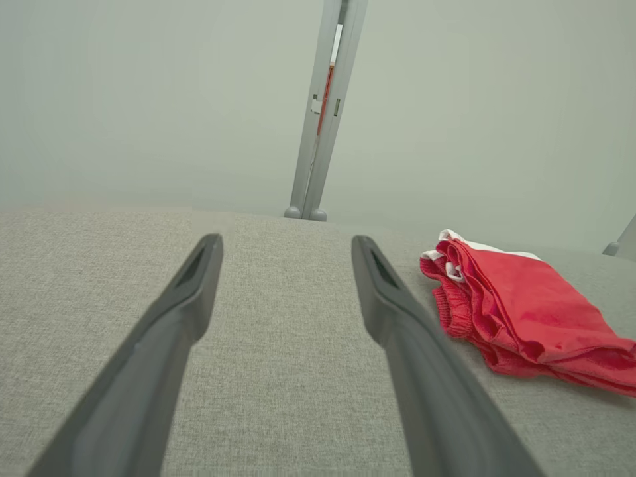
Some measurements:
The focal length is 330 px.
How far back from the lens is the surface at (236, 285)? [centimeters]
29.8 centimeters

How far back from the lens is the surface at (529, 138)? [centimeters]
82.2 centimeters

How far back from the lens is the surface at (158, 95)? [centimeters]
60.7 centimeters

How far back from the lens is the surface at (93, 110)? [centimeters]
59.4 centimeters

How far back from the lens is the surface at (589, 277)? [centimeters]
48.1 centimeters

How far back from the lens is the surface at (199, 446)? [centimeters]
17.9 centimeters

